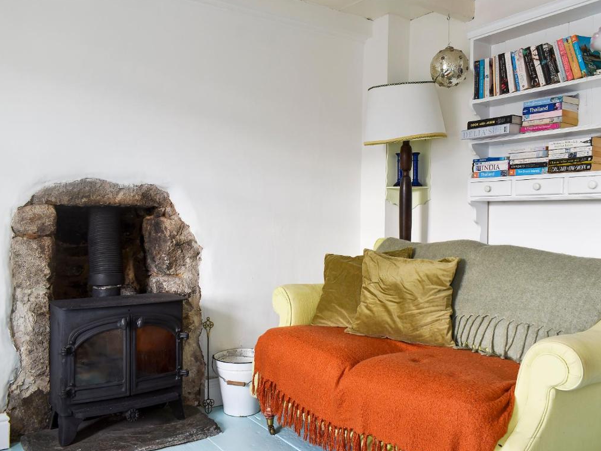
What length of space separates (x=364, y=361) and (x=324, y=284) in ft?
2.53

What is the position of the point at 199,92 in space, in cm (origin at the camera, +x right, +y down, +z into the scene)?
(-57, -75, 319)

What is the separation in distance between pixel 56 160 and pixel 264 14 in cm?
152

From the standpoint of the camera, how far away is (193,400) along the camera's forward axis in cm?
312

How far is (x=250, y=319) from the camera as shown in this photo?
3.40 meters

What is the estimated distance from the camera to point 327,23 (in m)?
3.70

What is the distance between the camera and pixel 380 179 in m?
3.80

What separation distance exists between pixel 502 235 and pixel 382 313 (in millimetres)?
1211

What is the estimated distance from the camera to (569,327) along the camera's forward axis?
2.13m

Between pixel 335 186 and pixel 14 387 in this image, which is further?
pixel 335 186

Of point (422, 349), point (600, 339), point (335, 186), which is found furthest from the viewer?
point (335, 186)

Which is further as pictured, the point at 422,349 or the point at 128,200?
the point at 128,200

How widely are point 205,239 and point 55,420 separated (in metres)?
1.17

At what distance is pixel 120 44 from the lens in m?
2.92

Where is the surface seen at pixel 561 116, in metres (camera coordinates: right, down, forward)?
(1.33, -0.55, 2.88)

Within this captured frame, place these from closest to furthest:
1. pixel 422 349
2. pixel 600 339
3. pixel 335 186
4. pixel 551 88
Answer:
pixel 600 339
pixel 422 349
pixel 551 88
pixel 335 186

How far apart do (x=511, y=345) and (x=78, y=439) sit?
6.32 feet

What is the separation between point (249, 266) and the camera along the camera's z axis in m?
3.39

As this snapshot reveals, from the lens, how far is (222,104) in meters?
3.28

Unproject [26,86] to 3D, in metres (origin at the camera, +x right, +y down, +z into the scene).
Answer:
(-1.29, -0.65, 2.66)

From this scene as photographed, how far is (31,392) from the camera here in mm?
2659

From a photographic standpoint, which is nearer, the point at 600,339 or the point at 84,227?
the point at 600,339

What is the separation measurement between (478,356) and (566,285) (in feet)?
1.43
